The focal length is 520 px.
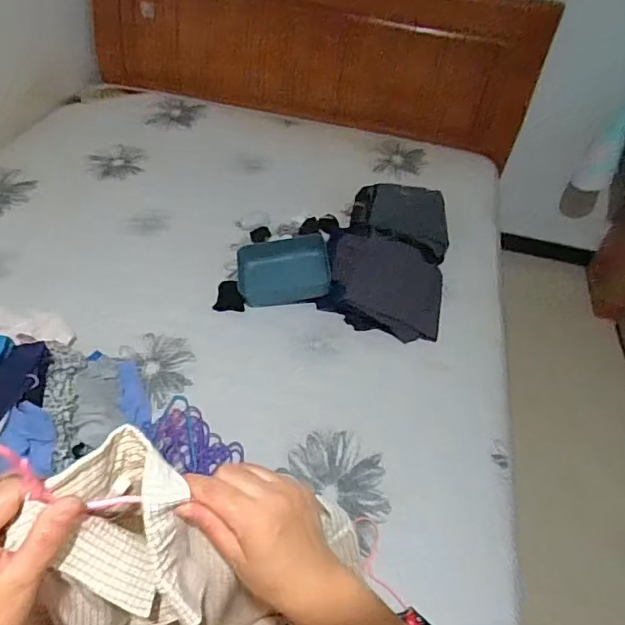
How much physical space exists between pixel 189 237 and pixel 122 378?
54.6 cm

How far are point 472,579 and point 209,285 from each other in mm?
937

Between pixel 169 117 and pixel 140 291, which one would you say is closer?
pixel 140 291

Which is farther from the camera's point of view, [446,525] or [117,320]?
[117,320]

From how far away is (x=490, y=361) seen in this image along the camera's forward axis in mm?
1247

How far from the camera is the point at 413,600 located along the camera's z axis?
965 mm

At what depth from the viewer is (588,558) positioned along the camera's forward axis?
1.577 metres

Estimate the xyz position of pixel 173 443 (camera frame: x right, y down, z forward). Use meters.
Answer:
(-0.287, 0.272, 1.068)

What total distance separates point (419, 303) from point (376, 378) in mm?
302

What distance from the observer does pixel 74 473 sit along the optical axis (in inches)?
13.29

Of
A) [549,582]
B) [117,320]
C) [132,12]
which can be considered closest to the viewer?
[117,320]

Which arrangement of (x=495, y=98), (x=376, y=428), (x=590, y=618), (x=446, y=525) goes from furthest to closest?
(x=495, y=98) → (x=590, y=618) → (x=376, y=428) → (x=446, y=525)

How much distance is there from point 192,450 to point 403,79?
61.90 inches

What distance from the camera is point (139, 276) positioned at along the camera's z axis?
1.462m

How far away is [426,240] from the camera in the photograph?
157.0 cm

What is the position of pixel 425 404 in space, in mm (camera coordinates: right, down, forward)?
(254, 207, 1162)

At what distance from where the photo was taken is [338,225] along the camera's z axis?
163.3 centimetres

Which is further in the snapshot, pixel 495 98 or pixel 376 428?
pixel 495 98

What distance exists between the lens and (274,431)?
1118 mm

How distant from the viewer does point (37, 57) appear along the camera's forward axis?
172.1 cm

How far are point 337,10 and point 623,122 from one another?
1.115 metres

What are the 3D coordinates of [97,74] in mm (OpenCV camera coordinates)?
(-864, -957, 2072)

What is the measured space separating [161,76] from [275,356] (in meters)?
1.547
